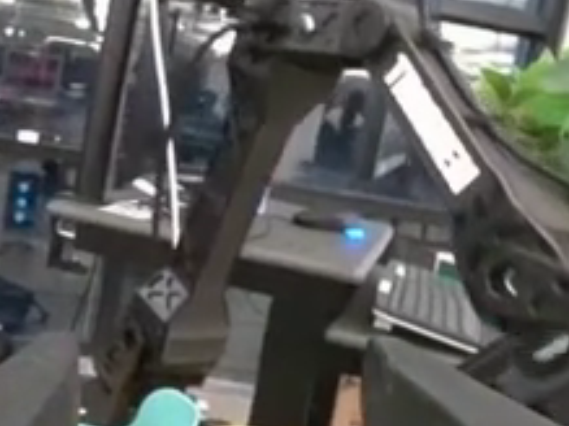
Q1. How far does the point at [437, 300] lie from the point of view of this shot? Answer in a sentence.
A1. Relative to the camera, the point at [437, 300] sits at a depth of 123.6 centimetres.

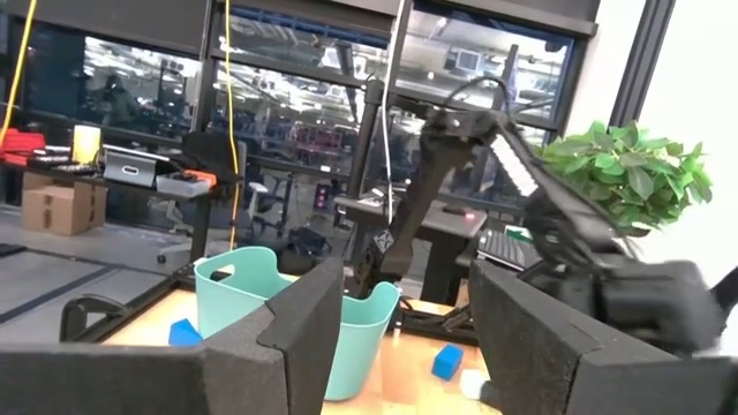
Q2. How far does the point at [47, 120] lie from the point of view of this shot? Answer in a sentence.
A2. Relative to the camera, the point at [47, 120] sits at a depth of 327.5 centimetres.

